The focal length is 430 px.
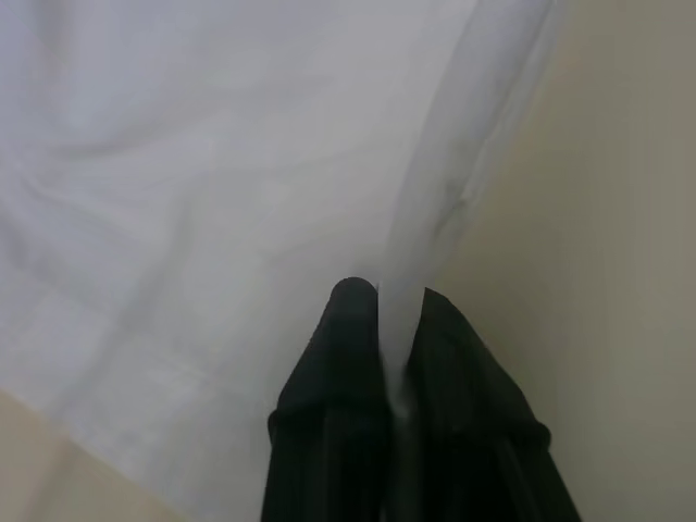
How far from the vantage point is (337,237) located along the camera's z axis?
10.3 cm

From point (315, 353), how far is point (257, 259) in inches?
2.06

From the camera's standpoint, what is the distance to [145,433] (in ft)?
0.338

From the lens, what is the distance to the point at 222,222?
116 millimetres

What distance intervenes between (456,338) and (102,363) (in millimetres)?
96

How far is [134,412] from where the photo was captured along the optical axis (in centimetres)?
10.6

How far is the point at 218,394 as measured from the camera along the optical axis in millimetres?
102

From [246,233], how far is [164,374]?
4.1cm

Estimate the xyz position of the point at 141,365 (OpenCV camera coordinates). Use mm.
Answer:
(-53, 27, 110)

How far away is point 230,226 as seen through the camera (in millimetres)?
115

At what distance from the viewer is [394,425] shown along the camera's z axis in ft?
0.205

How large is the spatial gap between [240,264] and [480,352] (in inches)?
2.69

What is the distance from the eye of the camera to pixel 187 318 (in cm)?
11.0

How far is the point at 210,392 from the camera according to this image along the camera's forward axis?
0.103 m

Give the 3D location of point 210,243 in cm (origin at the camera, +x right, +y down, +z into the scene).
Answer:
(-3.7, -0.5, 11.5)

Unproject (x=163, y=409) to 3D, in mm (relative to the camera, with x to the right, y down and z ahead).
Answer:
(-45, 36, 104)

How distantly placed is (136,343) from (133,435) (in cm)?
2.3
